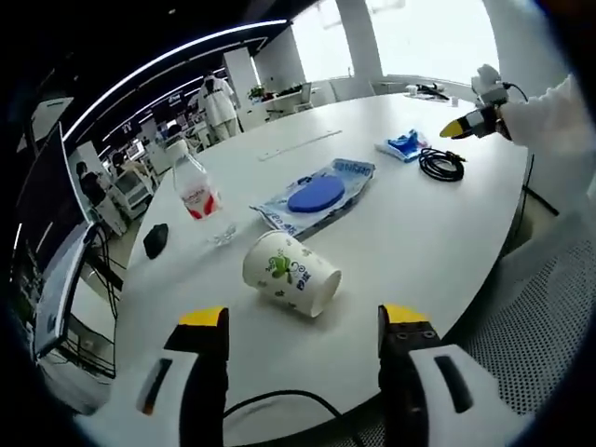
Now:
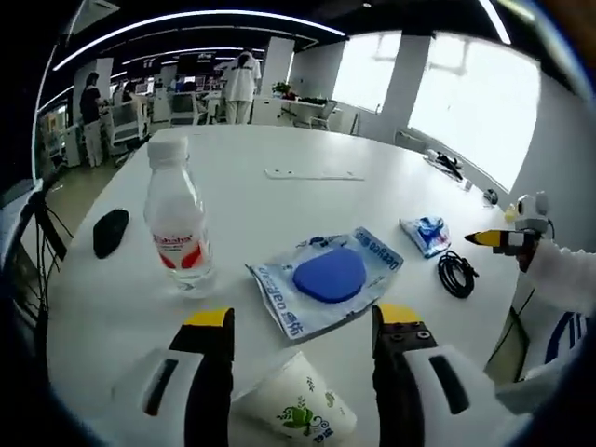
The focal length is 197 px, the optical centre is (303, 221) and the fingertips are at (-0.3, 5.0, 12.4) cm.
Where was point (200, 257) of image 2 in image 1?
[214, 203]
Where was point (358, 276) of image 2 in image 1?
[337, 188]
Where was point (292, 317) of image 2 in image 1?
[288, 226]
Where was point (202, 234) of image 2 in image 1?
[210, 186]
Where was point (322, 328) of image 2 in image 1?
[311, 225]
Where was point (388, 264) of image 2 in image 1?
[363, 173]
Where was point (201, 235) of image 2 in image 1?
[209, 187]
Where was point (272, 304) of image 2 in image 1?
[272, 222]
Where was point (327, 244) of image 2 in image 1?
[311, 179]
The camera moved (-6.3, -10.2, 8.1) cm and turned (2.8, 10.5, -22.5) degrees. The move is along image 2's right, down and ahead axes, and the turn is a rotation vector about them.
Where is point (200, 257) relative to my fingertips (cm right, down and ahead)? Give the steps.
In image 1: (214, 203)
Lens distortion: too large to triangulate
Depth ~ 15.4 cm
Right of the camera ~ -9.1 cm
Down from the camera ~ 3.1 cm
From the fingertips = (right, down, depth) - fingertips = (-9.1, 3.1, 15.4) - (-0.3, 5.0, 12.4) = (-8.8, -1.9, 3.0) cm
Would the fingertips close on that exact spot? no
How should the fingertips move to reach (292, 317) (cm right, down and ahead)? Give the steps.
In image 1: (288, 226)
Lens distortion: too large to triangulate
Depth ~ 19.3 cm
Right of the camera ~ -1.2 cm
Down from the camera ~ 10.2 cm
From the fingertips = (right, down, depth) - fingertips = (-1.2, 10.2, 19.3) - (-0.3, 5.0, 12.4) = (-0.9, 5.2, 6.9) cm
Would the fingertips close on that exact spot? no
